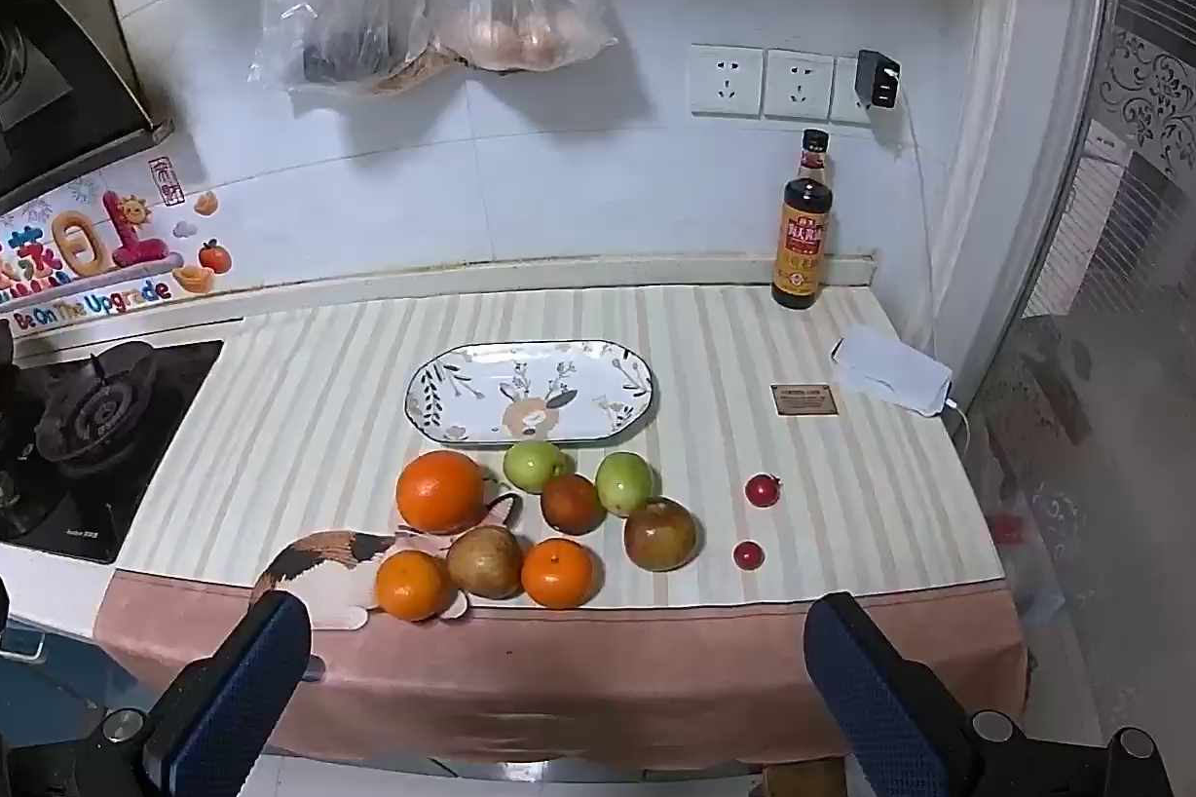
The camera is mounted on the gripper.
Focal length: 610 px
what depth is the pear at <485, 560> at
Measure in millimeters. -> 505
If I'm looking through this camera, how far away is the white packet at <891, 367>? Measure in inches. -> 26.3
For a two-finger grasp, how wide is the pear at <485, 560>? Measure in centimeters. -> 6.7
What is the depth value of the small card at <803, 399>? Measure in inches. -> 26.4
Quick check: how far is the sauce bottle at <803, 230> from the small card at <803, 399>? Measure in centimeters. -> 21.9
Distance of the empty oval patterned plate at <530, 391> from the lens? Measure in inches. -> 27.7
